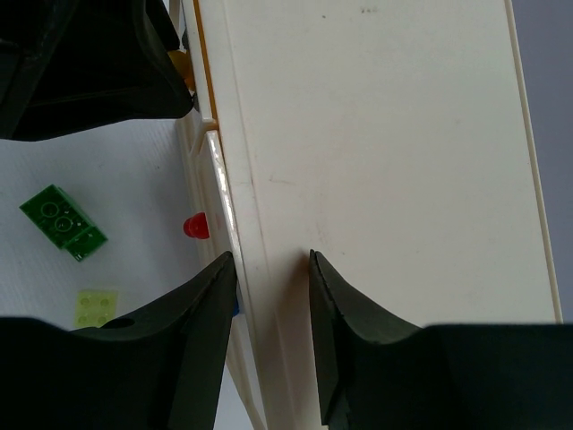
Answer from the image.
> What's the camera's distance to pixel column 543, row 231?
0.19 metres
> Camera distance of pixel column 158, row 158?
0.35 metres
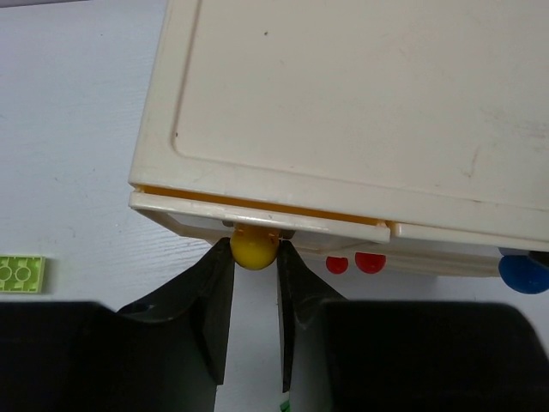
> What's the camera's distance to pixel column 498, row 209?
0.10 metres
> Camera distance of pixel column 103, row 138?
0.34 metres
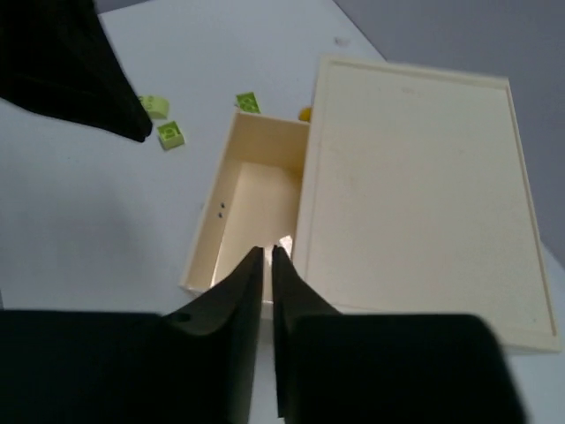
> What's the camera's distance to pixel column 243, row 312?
0.08 metres
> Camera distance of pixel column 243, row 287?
0.10 metres
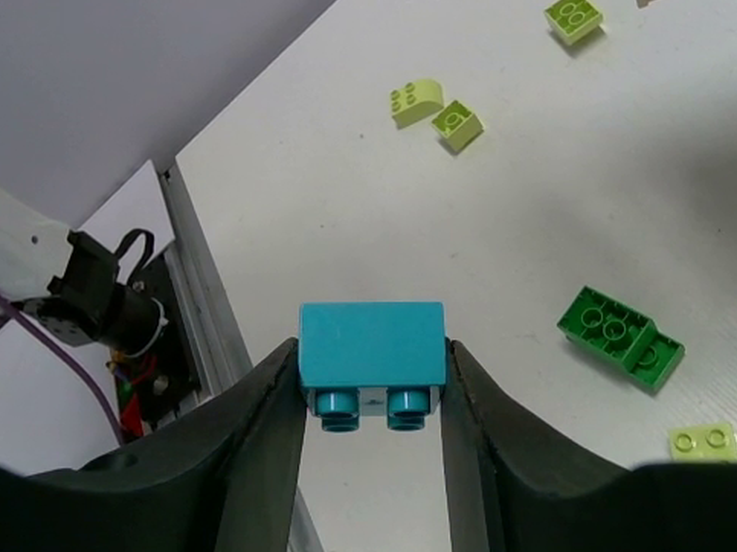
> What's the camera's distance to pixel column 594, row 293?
0.36 metres
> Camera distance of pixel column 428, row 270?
0.48 metres
